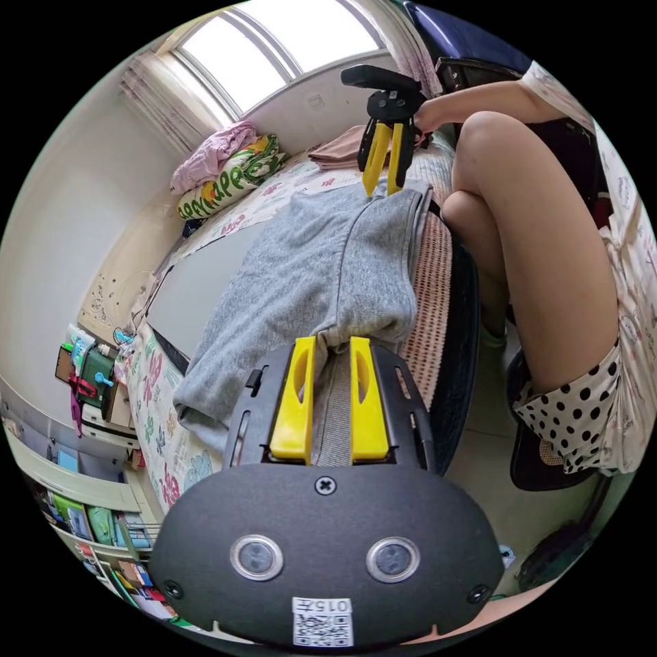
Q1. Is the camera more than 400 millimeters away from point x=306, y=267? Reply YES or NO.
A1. NO

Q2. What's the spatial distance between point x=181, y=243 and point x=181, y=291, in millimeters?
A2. 1468 millimeters

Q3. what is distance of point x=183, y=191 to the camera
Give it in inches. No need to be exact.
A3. 46 inches

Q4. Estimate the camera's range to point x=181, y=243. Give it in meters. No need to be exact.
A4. 1.54 meters

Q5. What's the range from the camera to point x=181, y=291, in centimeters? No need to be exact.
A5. 69 centimeters

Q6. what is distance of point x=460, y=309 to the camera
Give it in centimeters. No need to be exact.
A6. 23 centimeters

